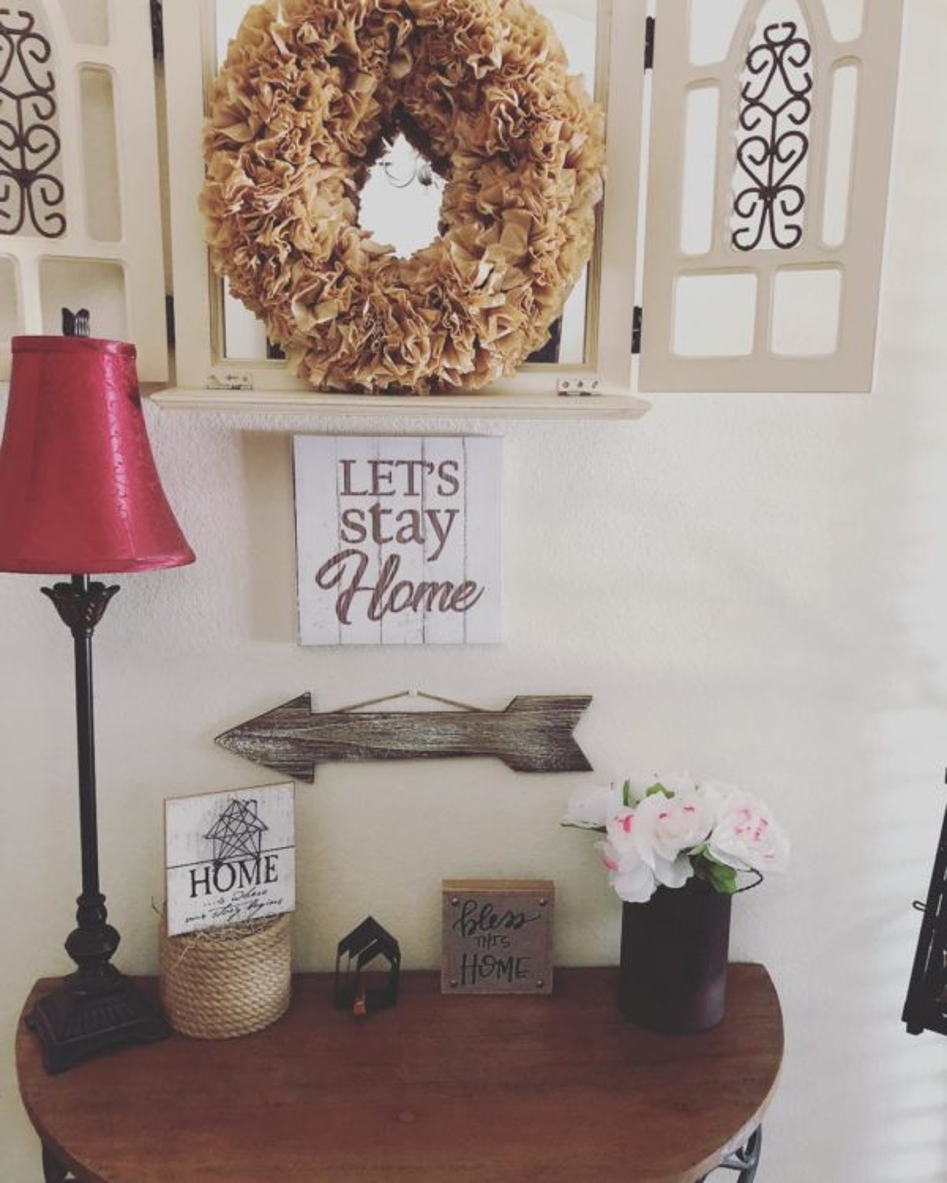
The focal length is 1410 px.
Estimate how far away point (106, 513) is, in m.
1.450
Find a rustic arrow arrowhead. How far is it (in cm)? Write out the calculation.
Position in the image: (412, 735)
Endpoints: (217, 738), (573, 729)
Apparent size = sqrt((573 - 217)^2 + (738 - 729)^2) = 356 px
Real size: about 43.9 cm
Distance from the camera = focal length * real size / apparent size = 1410 * 43.9 / 356 = 173.9 cm
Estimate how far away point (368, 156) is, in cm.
153.2
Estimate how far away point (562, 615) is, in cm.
173.5
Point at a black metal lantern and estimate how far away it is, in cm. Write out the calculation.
Position in the image: (363, 964)
Endpoints: (362, 1013), (373, 917)
Apparent size = sqrt((373 - 362)^2 + (1013 - 917)^2) = 97 px
Real size: about 11.5 cm
Distance from the camera = focal length * real size / apparent size = 1410 * 11.5 / 97 = 167.2 cm
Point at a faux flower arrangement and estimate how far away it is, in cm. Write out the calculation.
Position in the image: (679, 835)
Endpoints: (562, 824), (788, 844)
Apparent size = sqrt((788 - 562)^2 + (844 - 824)^2) = 227 px
Real size: about 25.5 cm
Distance from the camera = focal length * real size / apparent size = 1410 * 25.5 / 227 = 158.4 cm
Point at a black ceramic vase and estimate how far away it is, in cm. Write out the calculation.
Position in the image: (676, 959)
Endpoints: (665, 1032), (690, 879)
Apparent size = sqrt((690 - 665)^2 + (1032 - 879)^2) = 155 px
Real size: about 17.7 cm
Distance from the camera = focal length * real size / apparent size = 1410 * 17.7 / 155 = 161.0 cm
